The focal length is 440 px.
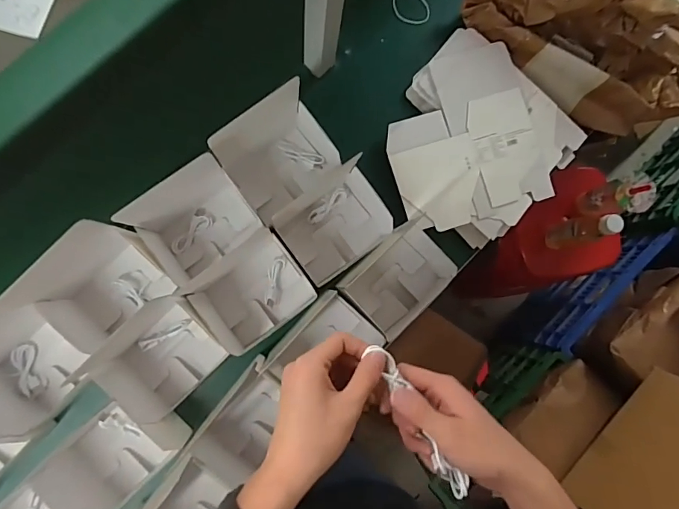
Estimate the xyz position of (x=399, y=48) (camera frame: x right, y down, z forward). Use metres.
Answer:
(0.105, -0.359, 0.767)

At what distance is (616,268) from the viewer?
1.26 metres

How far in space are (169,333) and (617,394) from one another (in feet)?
3.02

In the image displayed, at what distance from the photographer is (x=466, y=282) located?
131.0cm

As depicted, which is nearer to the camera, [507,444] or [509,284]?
[507,444]

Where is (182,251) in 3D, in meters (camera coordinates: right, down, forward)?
(-0.249, -0.004, 0.698)

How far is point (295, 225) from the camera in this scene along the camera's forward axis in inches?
28.15

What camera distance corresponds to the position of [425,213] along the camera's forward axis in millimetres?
724

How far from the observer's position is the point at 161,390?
2.259ft

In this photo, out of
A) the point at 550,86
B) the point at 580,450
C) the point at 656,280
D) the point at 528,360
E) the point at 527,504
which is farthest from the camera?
the point at 528,360

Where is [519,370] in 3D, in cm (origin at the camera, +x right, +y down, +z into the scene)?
(48.8, 31.4, 119.4)

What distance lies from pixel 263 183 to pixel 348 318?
0.26 metres

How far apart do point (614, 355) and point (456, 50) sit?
0.72 meters

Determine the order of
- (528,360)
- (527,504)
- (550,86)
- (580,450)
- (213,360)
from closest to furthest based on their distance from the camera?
(527,504) < (213,360) < (550,86) < (580,450) < (528,360)

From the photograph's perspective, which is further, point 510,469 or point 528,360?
point 528,360

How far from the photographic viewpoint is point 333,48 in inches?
27.06

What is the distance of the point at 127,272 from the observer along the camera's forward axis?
69.4cm

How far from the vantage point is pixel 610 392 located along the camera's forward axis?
0.96m

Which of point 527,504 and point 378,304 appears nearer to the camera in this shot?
point 527,504

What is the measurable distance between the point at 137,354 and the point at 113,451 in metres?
0.15

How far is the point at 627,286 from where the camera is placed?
3.718ft

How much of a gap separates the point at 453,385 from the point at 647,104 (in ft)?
2.05

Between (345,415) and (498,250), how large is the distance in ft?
2.94
